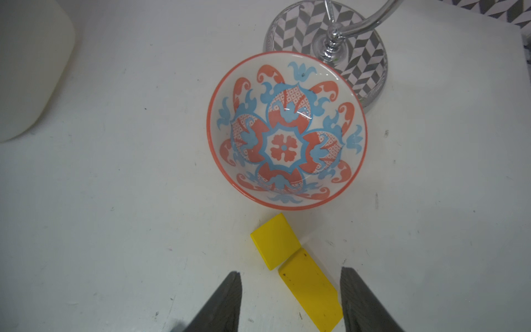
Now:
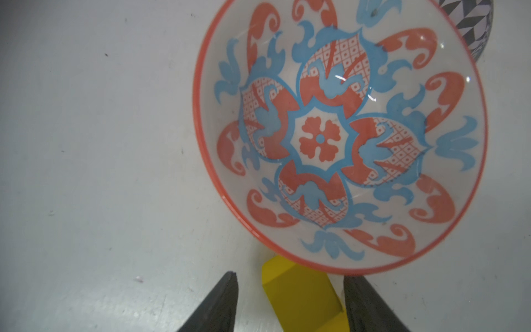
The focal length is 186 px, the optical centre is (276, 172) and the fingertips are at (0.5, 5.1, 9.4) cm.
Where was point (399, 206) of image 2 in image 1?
[327, 179]
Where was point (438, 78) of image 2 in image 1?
[342, 106]
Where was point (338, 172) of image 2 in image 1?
[297, 167]
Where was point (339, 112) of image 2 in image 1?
[295, 130]
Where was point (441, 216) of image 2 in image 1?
[344, 178]
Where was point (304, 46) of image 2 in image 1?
[267, 94]
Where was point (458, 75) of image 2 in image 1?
[350, 104]
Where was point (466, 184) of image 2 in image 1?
[357, 160]
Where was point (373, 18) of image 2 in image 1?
[303, 77]
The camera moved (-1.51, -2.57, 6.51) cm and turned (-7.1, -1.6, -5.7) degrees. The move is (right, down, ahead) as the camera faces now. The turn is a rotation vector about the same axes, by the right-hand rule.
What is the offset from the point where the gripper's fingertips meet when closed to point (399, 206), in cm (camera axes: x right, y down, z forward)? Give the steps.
In image 1: (327, 179)
Lens distortion: small
Without the rotation = (327, 179) rotated by (7.1, 1.6, 5.7) degrees = (333, 161)
Parallax in x = 333 - 399 = -66 px
Pixels from centre = 333 - 276 = 57 px
Depth = (focal length * move right - pixels from centre * move ahead) / parallax = (186 * (-1.51) - 57 * 6.51) / (-66) = (-280.86 - 371.07) / (-66) = -651.93 / (-66) = 9.9 cm
Right of the camera = (x - centre x) * depth / focal length = (399 - 276) * 9.9 / 186 = 6.5 cm
Down from the camera = (y - centre y) * depth / focal length = (206 - 172) * 9.9 / 186 = 1.8 cm
Offset = (right, down, depth) - fingertips = (6.5, 1.8, 9.9) - (0.5, 5.1, 9.4) = (6.0, -3.3, 0.5) cm
Would closing now pinch that exact spot? no
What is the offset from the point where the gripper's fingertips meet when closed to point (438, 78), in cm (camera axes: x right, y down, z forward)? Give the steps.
In image 1: (342, 106)
Lens distortion: small
Without the rotation = (342, 106) rotated by (7.1, 1.6, 5.7) degrees = (359, 86)
Parallax in x = 359 - 438 = -79 px
Pixels from centre = 359 - 276 = 83 px
Depth = (focal length * move right - pixels from centre * move ahead) / parallax = (186 * (-1.51) - 83 * 6.51) / (-79) = (-280.86 - 540.33) / (-79) = -821.19 / (-79) = 10.4 cm
Right of the camera ≈ 9.0 cm
Down from the camera ≈ -4.9 cm
Offset = (right, down, depth) - fingertips = (9.0, -4.9, 10.4) - (0.5, 5.1, 9.4) = (8.5, -10.0, 1.0) cm
Would closing now pinch that exact spot? no
